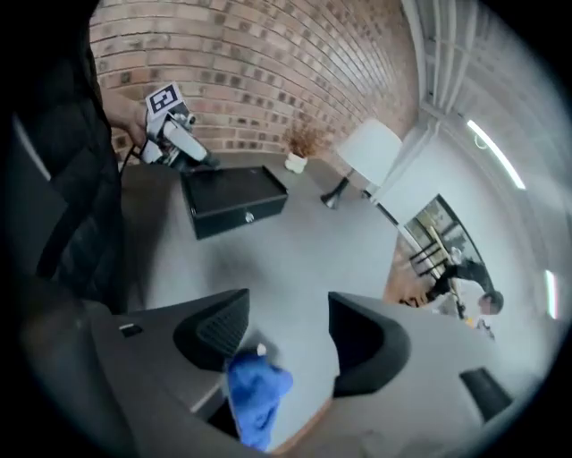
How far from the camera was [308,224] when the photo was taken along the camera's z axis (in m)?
0.439

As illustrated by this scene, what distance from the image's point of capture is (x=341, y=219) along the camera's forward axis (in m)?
0.542

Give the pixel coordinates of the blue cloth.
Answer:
(254, 390)

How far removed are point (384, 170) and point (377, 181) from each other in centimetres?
4.4

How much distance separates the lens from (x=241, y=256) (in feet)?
0.929

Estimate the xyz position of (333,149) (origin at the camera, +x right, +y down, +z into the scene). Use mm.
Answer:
(466, -768, 1189)

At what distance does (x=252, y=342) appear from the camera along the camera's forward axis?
0.186 m

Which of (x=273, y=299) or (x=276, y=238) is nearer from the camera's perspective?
(x=273, y=299)

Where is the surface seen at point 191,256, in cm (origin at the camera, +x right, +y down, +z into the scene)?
(-19.2, 5.9, 23.6)

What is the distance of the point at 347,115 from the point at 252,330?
1.442 meters

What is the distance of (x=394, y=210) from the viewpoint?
274.1 cm

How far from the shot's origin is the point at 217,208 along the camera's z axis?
0.806 ft

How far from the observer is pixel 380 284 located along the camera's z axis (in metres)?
0.390

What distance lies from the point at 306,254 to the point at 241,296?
11.40 inches

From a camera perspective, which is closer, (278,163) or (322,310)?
(322,310)

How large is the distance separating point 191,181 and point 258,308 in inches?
12.07

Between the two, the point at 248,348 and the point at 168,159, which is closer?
the point at 248,348

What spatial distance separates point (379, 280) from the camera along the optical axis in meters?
0.398
